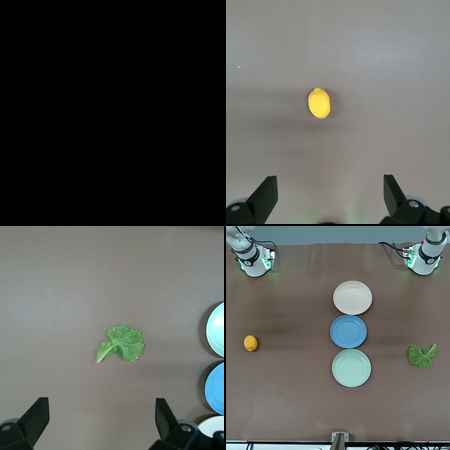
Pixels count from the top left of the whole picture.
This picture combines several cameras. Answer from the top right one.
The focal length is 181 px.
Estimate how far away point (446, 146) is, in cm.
57.3
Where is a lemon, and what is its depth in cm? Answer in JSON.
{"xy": [319, 103], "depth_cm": 50.1}
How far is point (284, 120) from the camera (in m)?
0.57
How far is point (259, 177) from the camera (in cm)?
62.4
